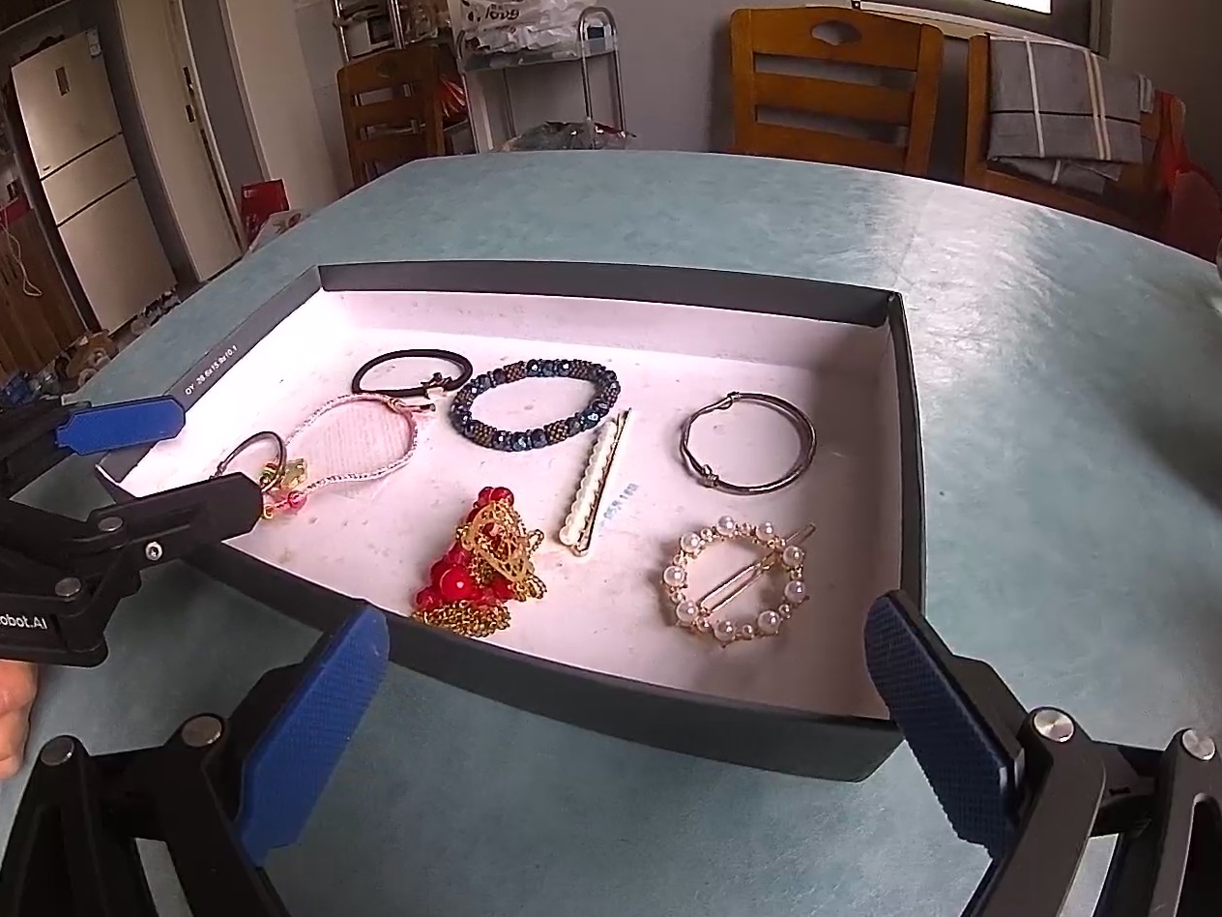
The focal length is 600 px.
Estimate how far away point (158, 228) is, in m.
2.449
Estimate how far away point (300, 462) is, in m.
0.219
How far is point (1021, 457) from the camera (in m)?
0.192
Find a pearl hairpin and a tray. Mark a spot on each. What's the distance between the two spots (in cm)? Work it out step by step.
Pearl hairpin: pixel (694, 611), depth ≈ 15.4 cm
Tray: pixel (597, 655), depth ≈ 15.4 cm
Difference across the image ≈ 2.9 cm
Depth difference = 15.4 - 15.4 = 0.0 cm
Straight-line distance = sqrt(difference across the image^2 + depth difference^2) = sqrt(2.9^2 + 0.0^2) = 2.9 cm
